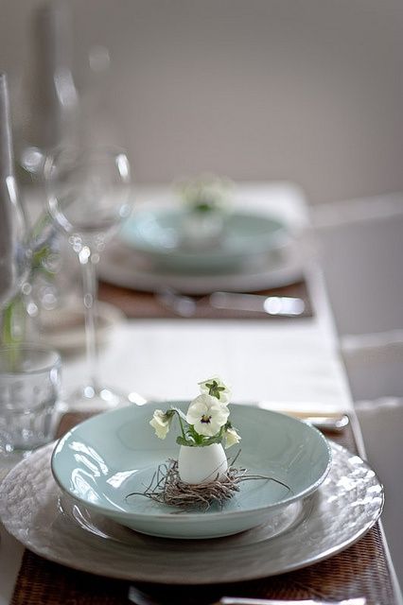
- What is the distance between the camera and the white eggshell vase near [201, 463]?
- 1258 mm
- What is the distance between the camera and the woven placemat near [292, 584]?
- 1173 mm
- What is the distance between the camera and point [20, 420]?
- 1451 mm
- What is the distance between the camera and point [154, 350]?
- 1788 mm
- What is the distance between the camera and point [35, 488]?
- 1304 mm
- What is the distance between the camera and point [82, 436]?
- 1353 mm
